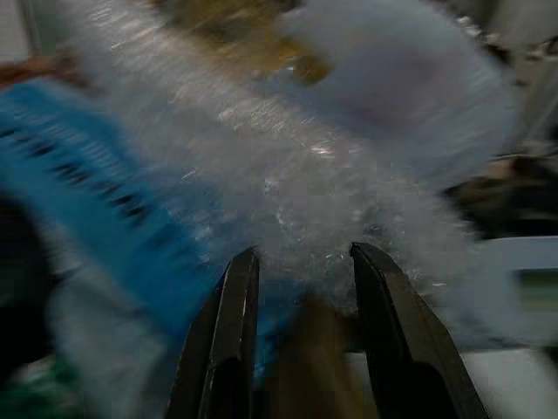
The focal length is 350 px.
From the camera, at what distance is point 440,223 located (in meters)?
0.12

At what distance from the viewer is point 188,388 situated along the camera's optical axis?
0.06m

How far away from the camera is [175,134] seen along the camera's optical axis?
4.45 inches

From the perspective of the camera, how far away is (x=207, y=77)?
0.12 meters

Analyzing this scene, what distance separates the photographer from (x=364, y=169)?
113 mm

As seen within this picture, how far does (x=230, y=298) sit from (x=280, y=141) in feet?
0.17

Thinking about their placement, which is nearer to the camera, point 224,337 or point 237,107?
point 224,337

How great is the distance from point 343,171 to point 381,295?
0.139ft

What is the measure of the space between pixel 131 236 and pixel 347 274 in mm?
69

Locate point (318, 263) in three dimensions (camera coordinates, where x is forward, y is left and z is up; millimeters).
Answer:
(106, -12, -18)

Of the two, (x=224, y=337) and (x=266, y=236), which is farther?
(x=266, y=236)

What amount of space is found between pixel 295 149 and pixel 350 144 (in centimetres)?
2.0

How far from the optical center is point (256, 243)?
0.11m

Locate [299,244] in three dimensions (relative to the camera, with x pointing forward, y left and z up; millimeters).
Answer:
(105, -6, -12)

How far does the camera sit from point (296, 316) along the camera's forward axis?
4.28 inches

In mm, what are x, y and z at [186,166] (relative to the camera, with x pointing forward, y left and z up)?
(110, 28, 11)

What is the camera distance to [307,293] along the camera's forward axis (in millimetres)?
108

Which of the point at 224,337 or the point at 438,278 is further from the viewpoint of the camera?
the point at 438,278

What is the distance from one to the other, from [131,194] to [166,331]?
46mm

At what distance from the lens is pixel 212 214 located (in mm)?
108
